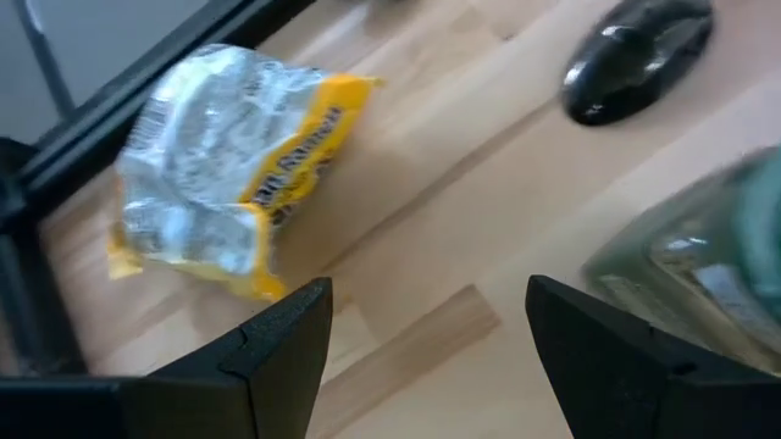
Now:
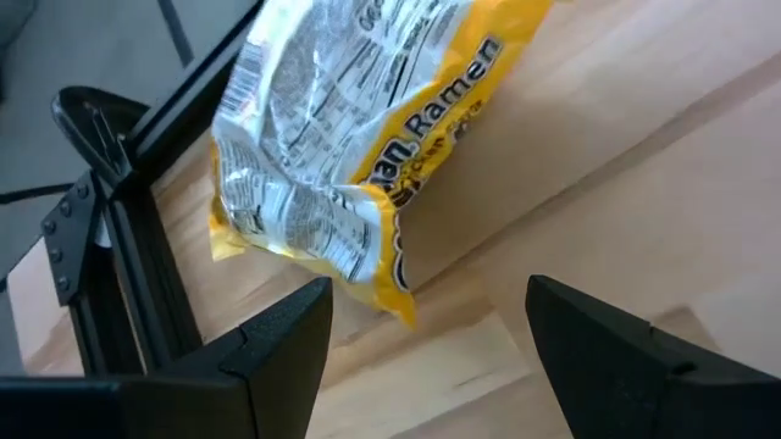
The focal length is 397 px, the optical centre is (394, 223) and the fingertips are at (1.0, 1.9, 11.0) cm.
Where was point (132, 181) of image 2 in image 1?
[23, 215]
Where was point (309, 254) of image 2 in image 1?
[201, 263]
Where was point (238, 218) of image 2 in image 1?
[138, 240]
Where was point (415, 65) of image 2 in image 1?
[284, 122]
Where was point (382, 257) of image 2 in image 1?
[260, 254]
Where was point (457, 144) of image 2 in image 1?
[319, 179]
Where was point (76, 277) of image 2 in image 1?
out of view
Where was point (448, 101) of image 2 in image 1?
[308, 147]
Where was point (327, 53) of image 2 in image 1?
[220, 110]
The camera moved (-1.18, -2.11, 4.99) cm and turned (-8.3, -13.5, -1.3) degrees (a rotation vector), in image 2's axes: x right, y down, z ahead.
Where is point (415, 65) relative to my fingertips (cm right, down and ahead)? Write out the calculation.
Match in image 1: (284, 122)
Lens distortion: small
With the camera's turn undone = (284, 122) rotated by (8.3, 13.5, 1.3) degrees = (380, 61)
Parallax in x = 380 − 415 = -35 px
Pixels from centre = 380 − 394 = -14 px
Depth = (focal length × move right − pixels from centre × move ahead) / parallax = (397 × (-1.18) − (-14) × 4.99) / (-35) = (-468.46 − (-69.86)) / (-35) = -398.6 / (-35) = 11.4 cm
Right of the camera = (x − centre x) × depth / focal length = (415 − 394) × 11.4 / 397 = 0.6 cm
Down from the camera = (y − centre y) × depth / focal length = (65 − 223) × 11.4 / 397 = -4.5 cm
Offset = (right, down, depth) − fingertips = (0.6, -4.5, 11.4) − (1.0, 1.9, 11.0) = (-0.4, -6.4, 0.4) cm
Between the fingers? no
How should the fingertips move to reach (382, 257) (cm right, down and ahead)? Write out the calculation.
Match in image 1: (260, 254)
Lens distortion: small
With the camera's turn undone = (260, 254) rotated by (8.3, 13.5, 1.3) degrees = (358, 194)
Parallax in y = 194 − 257 = -63 px
Pixels from centre = 194 − 223 = -29 px
Depth = (focal length × move down − pixels from centre × move ahead) / parallax = (397 × (-2.11) − (-29) × 4.99) / (-63) = (-837.67 − (-144.71)) / (-63) = -692.96 / (-63) = 11.0 cm
Right of the camera = (x − centre x) × depth / focal length = (382 − 394) × 11.0 / 397 = -0.3 cm
Down from the camera = (y − centre y) × depth / focal length = (257 − 223) × 11.0 / 397 = 0.9 cm
Offset = (right, down, depth) − fingertips = (-0.3, 0.9, 11.0) − (1.0, 1.9, 11.0) = (-1.3, -1.0, 0.0) cm
Between the fingers? yes
